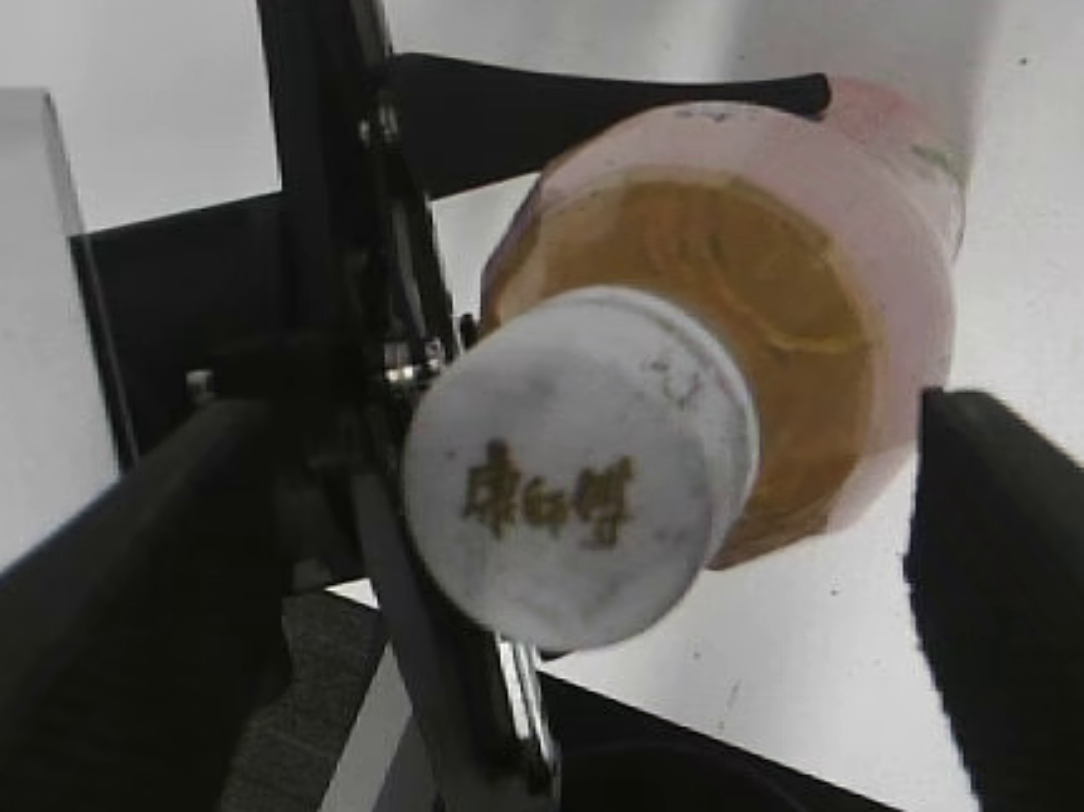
Give me the width of the white cap located at [584, 451], please. No need to be exact.
My estimate is 0.04 m.

What's the camera depth reading for the bottle located at [599, 398]? No need to be exact.
It's roughly 0.11 m from the lens.

what depth is the white cap located at [584, 451] at
No need to be exact.
That's 0.11 m.

